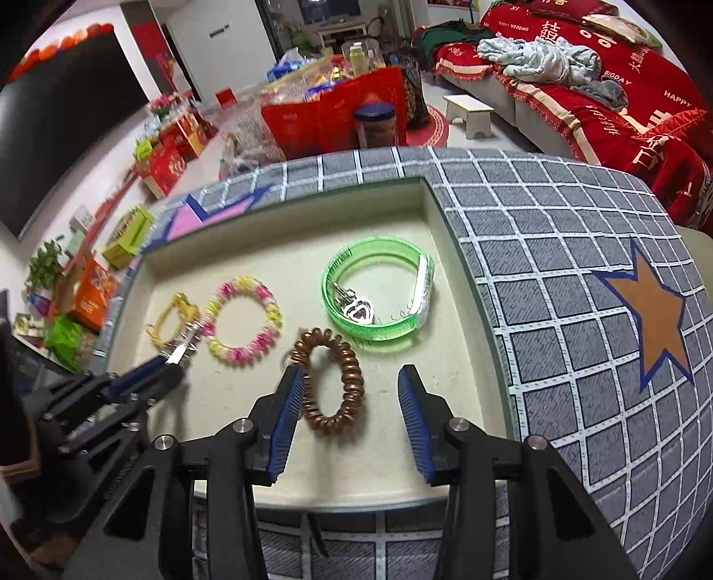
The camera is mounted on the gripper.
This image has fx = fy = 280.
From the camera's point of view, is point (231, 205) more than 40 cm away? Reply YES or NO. NO
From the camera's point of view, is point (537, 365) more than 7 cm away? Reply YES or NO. YES
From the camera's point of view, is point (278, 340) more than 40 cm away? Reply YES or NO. NO
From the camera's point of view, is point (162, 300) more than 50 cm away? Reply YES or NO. NO
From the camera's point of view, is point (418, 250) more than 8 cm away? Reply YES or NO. YES
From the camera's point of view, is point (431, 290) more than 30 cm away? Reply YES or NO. NO
